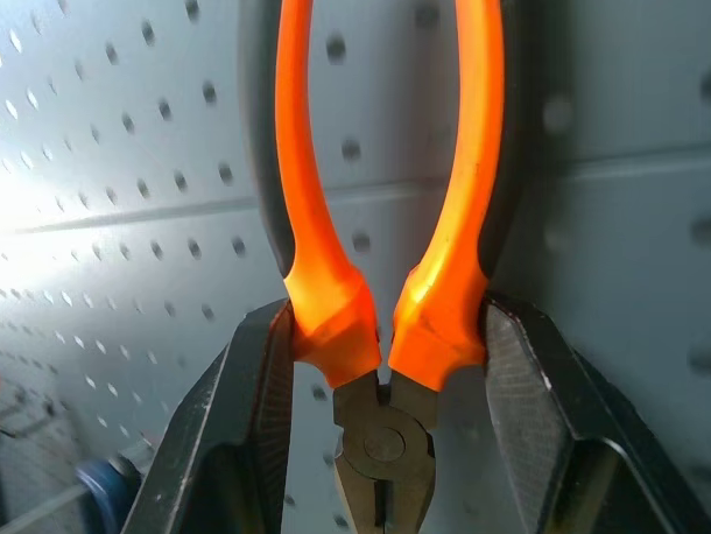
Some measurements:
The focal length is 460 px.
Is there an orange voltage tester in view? no
Please identify which of point (x=103, y=332) and point (x=543, y=492) is nearest the camera. point (x=543, y=492)
How far into the scene is the pliers seen at (x=434, y=318), counting from the camera? A rough figure will do. (Use 'null' if it's out of view.) 9 centimetres
